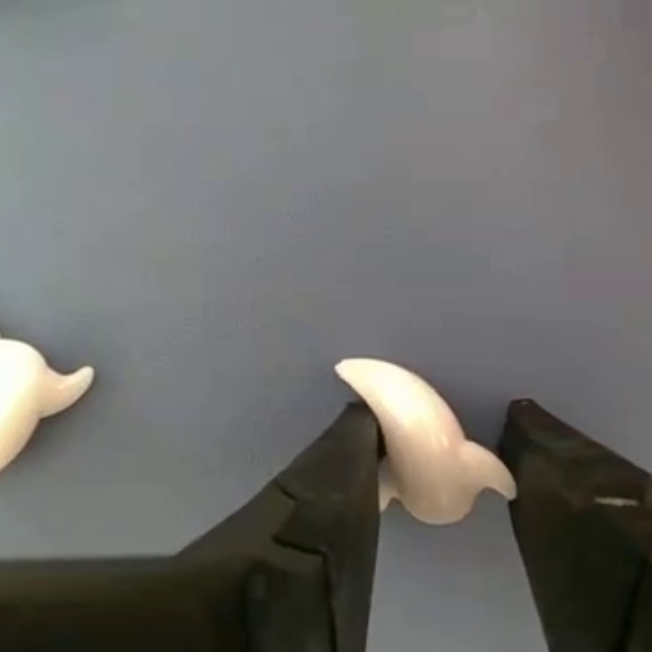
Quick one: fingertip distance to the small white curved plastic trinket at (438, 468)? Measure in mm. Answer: about 13 mm
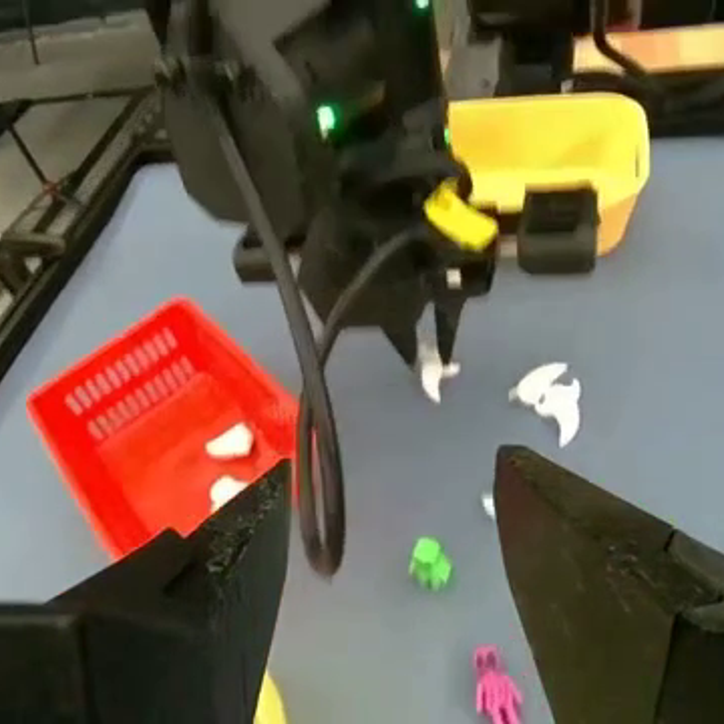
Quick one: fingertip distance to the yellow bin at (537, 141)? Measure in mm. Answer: about 431 mm
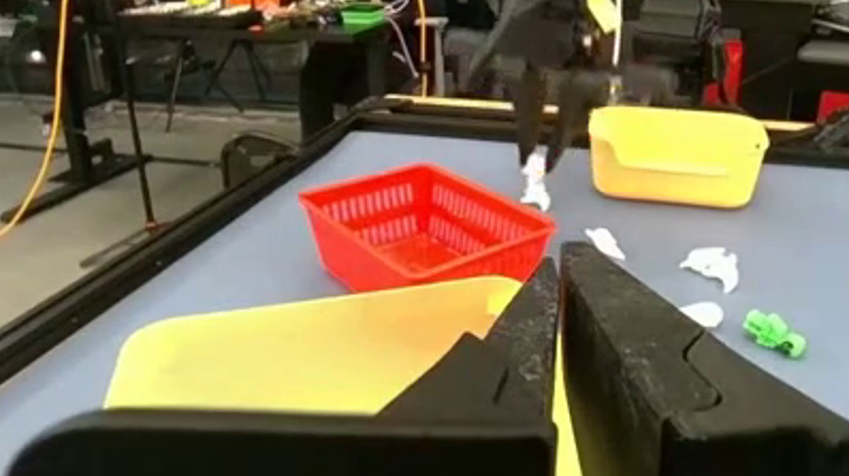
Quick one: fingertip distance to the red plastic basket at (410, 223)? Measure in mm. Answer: about 436 mm
